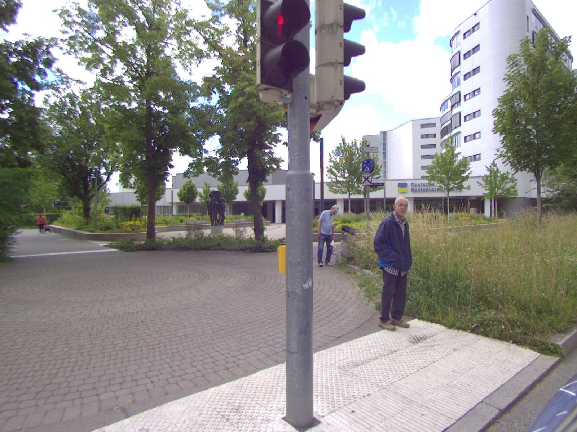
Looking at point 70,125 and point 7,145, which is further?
point 70,125

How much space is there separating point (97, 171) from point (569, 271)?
2698 cm

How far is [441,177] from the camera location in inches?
1067

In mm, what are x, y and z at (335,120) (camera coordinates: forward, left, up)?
(2957, -384, 762)

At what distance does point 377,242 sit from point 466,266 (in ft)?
5.64

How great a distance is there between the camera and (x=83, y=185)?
1006 inches

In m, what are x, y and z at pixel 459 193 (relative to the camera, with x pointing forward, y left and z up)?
(47.15, -22.34, 2.90)

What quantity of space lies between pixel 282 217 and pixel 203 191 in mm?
12929

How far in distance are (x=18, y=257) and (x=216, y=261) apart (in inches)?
263

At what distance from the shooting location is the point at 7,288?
276 inches

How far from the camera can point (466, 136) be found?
2293 inches

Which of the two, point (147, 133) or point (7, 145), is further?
point (147, 133)

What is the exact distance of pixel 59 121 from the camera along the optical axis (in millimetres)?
25560

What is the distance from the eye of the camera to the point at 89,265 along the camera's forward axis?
399 inches

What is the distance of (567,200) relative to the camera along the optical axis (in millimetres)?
27088

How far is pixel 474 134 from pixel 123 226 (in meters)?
54.4

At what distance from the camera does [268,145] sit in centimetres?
1482

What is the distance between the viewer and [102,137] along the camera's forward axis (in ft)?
45.6

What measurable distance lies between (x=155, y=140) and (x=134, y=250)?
4918 millimetres

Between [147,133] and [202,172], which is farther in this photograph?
[202,172]

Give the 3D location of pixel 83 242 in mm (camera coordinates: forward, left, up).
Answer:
(17861, 10308, -1279)

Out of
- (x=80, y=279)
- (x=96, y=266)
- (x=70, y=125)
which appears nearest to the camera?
(x=80, y=279)

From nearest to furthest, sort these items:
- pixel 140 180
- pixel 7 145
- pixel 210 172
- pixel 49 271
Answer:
pixel 49 271
pixel 7 145
pixel 210 172
pixel 140 180
